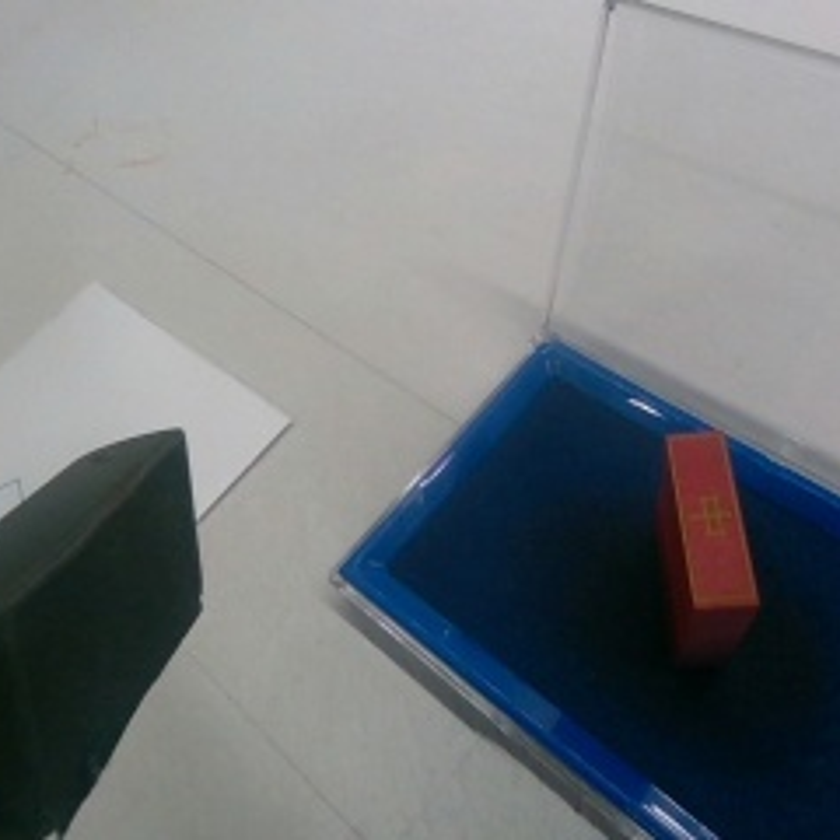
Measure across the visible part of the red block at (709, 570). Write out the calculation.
Real size ≈ 4.3 cm
Edges: (693, 432), (720, 658)
Apparent size = sqrt((720 - 693)^2 + (658 - 432)^2) = 228 px
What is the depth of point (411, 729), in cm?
17.3
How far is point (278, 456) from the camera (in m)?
0.219
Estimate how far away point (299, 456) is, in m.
0.217
